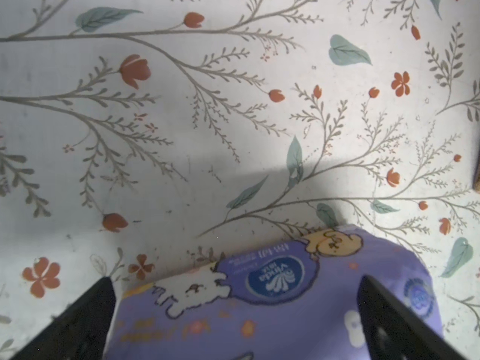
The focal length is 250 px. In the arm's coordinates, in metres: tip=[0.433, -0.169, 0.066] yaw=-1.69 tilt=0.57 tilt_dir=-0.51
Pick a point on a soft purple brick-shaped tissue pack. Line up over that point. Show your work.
Soft purple brick-shaped tissue pack: pixel (264, 311)
Spot straight below the gripper: (220, 258)
Gap right in the image ≈ 0.011 m
Gap up in the image ≈ -0.009 m
Image right, in the arm's axes = (cos(yaw), sin(yaw)) = (cos(-1.69), sin(-1.69)) = (-0.119, -0.993)
Image up, in the arm's axes = (-sin(yaw), cos(yaw)) = (0.993, -0.119)
Move = gap right × image right + gap up × image up = 0.011 × (-0.119, -0.993) + (-0.009) × (0.993, -0.119) = (-0.010, -0.010) m
New position = tip + move = (0.433, -0.169) + (-0.010, -0.010) = (0.423, -0.179) m
Length of the move = √((-0.010)² + (-0.010)²) = 0.014 m
Lined up before moving (within 0.02 m)? 0.014 < 0.02, so yes
